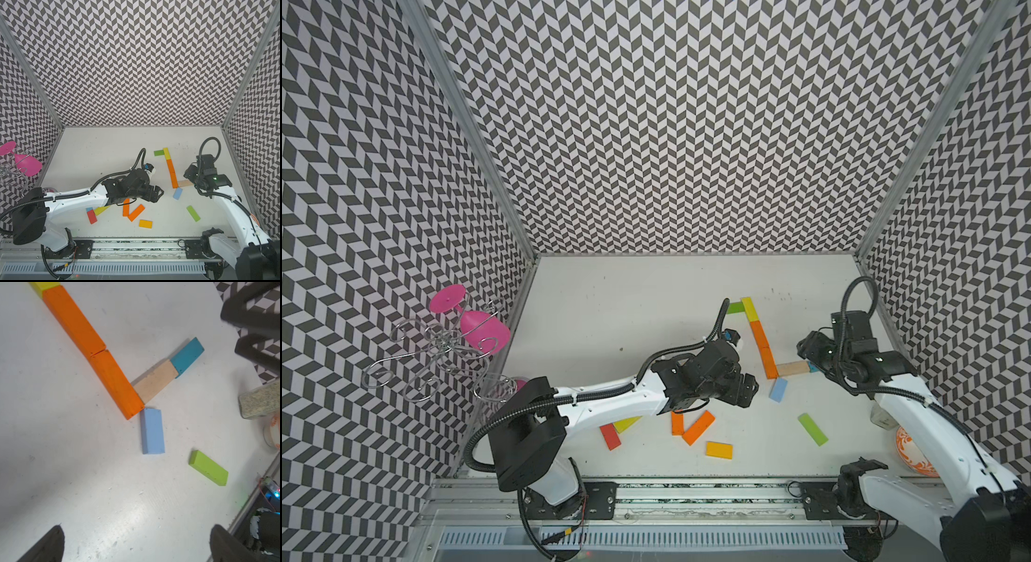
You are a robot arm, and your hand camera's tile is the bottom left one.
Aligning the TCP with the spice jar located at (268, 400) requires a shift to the right.
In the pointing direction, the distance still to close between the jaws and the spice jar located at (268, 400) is 24.1 centimetres.
